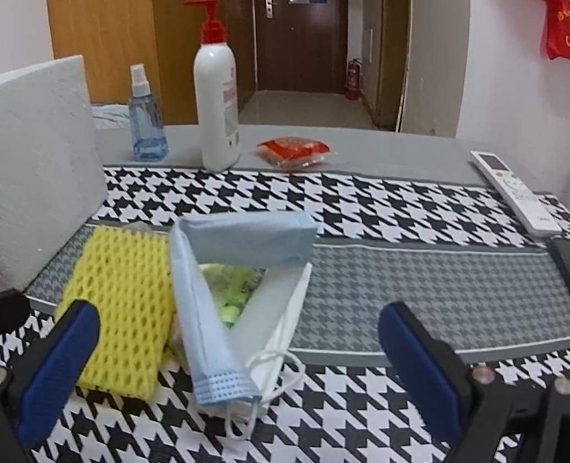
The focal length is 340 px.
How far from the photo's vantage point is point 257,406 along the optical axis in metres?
0.15

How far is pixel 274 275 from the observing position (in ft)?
0.72

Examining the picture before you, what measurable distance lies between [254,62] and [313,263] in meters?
3.76

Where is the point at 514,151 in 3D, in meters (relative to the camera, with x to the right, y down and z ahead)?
(1.032, -0.322, 1.203)

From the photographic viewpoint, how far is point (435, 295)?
9.21 inches

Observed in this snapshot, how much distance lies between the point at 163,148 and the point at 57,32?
1414 mm

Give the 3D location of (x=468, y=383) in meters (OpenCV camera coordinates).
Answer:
(0.048, 0.039, 0.070)

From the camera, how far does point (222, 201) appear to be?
0.33 metres

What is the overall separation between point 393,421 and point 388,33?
276.6 centimetres

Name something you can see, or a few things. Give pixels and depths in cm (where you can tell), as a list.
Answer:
- houndstooth cloth (348,453): 14.4 cm
- foam box (2,168): 17.4 cm
- yellow net (123,311)
- masks (201,318): 13.1 cm

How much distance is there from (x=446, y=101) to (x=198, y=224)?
1458mm

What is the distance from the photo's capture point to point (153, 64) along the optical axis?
4.064 feet

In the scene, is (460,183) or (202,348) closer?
(202,348)

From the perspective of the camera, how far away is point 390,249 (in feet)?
0.91

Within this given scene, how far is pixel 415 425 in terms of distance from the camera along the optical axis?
6.09 inches

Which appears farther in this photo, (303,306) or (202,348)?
(303,306)

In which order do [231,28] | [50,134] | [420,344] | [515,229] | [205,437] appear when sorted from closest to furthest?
[420,344] < [205,437] < [50,134] < [515,229] < [231,28]

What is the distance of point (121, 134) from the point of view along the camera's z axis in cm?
48.9
